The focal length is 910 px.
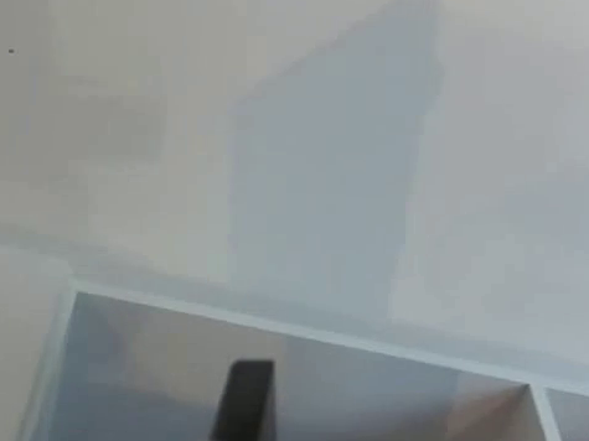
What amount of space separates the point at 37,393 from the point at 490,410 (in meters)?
0.242

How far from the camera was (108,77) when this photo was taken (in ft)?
1.479

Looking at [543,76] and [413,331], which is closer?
[543,76]

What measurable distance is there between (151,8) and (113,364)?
176 millimetres

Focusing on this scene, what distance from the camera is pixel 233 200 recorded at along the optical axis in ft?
1.575

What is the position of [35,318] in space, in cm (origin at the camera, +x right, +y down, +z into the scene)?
(-11.1, 4.3, 39.6)

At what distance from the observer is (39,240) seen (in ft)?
1.621

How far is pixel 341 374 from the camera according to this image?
0.471 metres

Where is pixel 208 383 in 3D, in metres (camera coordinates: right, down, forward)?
(-0.044, 0.085, 0.473)

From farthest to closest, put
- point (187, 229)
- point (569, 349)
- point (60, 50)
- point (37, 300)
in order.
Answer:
point (569, 349)
point (187, 229)
point (60, 50)
point (37, 300)

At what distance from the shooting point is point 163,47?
44.3 cm

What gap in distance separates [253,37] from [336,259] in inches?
5.08

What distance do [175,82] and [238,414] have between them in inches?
13.04

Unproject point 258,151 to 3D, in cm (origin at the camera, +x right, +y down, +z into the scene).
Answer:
(-1.8, -3.5, 46.8)

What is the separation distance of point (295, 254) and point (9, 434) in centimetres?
19.6

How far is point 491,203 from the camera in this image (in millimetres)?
484

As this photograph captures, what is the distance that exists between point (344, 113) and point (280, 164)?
42mm

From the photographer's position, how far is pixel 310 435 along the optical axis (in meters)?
0.494

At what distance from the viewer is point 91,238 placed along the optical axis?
49.2 centimetres

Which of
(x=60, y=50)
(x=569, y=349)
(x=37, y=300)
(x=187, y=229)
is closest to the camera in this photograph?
(x=37, y=300)

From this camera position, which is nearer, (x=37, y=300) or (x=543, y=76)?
(x=37, y=300)

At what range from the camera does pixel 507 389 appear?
476 millimetres
